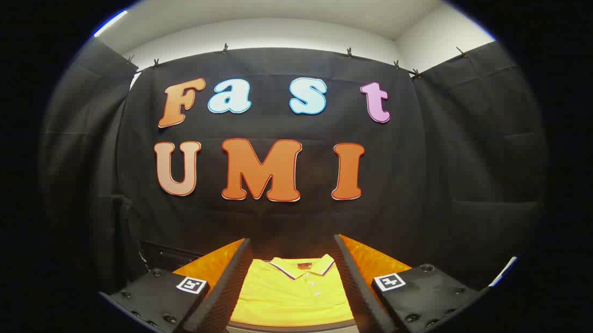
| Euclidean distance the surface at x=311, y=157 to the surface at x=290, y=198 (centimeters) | 24.3 |
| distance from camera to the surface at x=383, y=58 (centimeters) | 104.4 |
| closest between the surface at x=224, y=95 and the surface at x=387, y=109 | surface at x=224, y=95 |
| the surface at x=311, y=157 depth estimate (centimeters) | 83.0 |
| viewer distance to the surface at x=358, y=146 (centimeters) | 87.1 |
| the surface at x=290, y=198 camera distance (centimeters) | 80.2 |
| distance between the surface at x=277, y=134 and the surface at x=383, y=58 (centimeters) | 123.2 |
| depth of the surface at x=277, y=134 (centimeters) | 81.8 |
